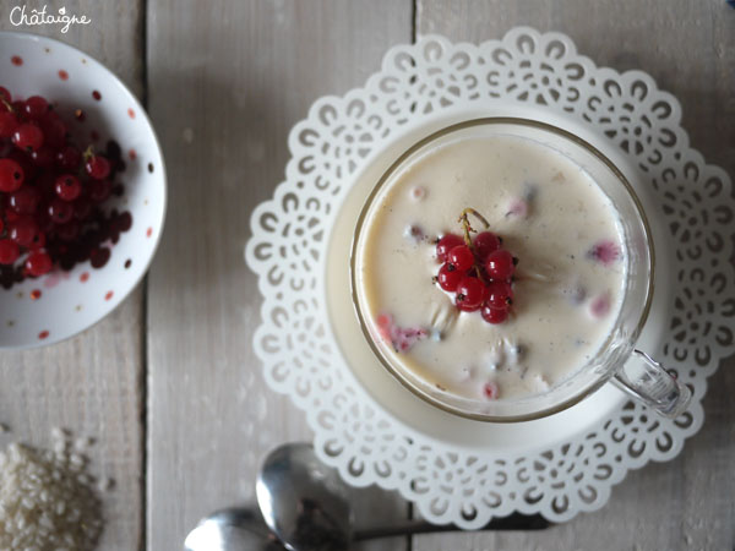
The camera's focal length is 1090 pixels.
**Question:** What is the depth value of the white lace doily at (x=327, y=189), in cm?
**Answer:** 38 centimetres

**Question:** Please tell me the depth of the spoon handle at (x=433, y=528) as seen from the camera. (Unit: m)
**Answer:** 0.40 metres

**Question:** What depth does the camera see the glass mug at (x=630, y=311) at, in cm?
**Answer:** 35 centimetres

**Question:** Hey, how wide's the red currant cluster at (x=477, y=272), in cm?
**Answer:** 2 centimetres

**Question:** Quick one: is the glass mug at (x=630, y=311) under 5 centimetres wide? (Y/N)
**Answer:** N

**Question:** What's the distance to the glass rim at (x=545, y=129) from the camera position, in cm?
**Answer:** 35 centimetres

